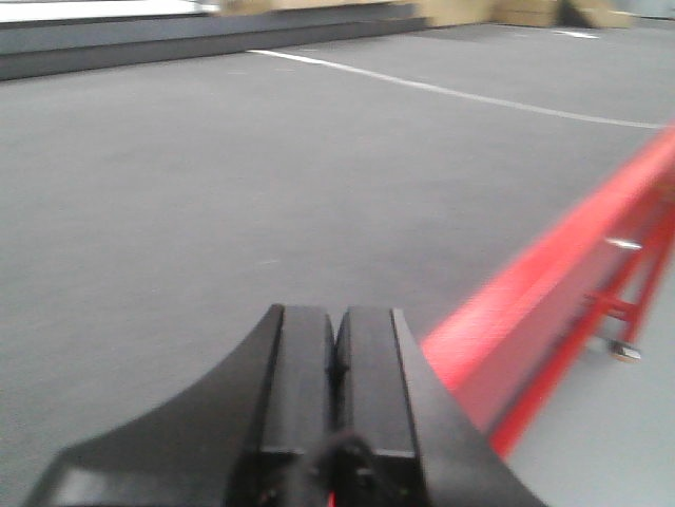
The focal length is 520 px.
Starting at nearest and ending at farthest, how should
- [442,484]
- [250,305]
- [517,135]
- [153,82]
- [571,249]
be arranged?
[442,484], [250,305], [571,249], [517,135], [153,82]

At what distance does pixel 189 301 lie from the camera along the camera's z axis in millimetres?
350

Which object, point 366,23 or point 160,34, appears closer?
point 160,34

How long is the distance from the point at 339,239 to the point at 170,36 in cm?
89.0

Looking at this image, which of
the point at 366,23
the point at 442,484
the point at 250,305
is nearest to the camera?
the point at 442,484

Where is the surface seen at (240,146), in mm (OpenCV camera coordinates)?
(-103, -103, 639)

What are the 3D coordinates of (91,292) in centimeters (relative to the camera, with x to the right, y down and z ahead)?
(-16.1, 4.2, 36.0)

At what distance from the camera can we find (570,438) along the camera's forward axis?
4.041 feet

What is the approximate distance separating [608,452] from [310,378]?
136.0cm

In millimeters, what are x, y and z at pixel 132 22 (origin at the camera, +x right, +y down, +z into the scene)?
(-425, -457, 1155)

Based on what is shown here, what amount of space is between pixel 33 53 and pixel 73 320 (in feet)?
2.806

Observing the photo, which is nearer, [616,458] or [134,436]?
[134,436]

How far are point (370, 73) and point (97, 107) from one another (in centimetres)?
51.8

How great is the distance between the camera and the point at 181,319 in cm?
33.3

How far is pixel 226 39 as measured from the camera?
1236 mm

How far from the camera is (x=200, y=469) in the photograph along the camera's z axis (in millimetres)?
63

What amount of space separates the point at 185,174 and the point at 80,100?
15.52 inches

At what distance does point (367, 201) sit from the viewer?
0.502 m

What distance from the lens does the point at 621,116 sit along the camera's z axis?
0.852 m

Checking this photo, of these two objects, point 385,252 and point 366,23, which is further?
point 366,23

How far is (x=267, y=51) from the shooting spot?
4.234ft

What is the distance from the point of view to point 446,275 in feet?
1.246

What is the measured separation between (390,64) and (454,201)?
71.2 centimetres
